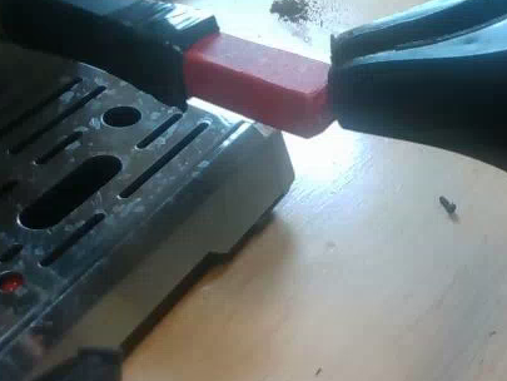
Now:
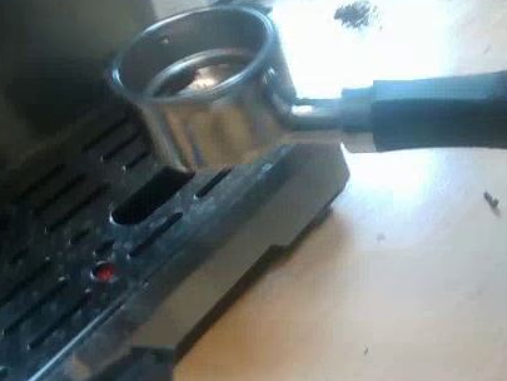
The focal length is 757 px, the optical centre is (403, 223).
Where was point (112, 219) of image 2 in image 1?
[19, 222]
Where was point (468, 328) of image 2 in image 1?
[430, 343]
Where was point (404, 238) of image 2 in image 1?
[356, 245]
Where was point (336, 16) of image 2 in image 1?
[272, 10]
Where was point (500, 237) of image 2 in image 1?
[459, 244]
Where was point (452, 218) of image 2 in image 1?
[407, 224]
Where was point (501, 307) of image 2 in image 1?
[464, 320]
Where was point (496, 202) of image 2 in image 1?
[453, 206]
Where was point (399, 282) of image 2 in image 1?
[353, 293]
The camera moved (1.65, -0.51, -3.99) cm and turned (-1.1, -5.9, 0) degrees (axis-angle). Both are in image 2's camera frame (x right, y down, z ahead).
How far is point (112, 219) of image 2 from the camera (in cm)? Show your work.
Match in image 1: (19, 222)
Lens distortion: too large to triangulate
Depth by eye ≈ 38.4 cm
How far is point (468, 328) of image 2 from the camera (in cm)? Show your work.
Match in image 1: (430, 343)
Lens distortion: small
Corrected for the turn = (430, 343) rotated by (1.1, 5.9, 0) degrees = (508, 329)
Disparity in x = 508 - 468 = 40 px
Pixels from centre = 508 - 403 = 105 px
Depth = (focal length × move right - pixels from centre × move ahead) / disparity = (757 × 1.65 - 105 × (-3.99)) / 40 = (1249.05 - (-418.95)) / 40 = 1668 / 40 = 41.7 cm
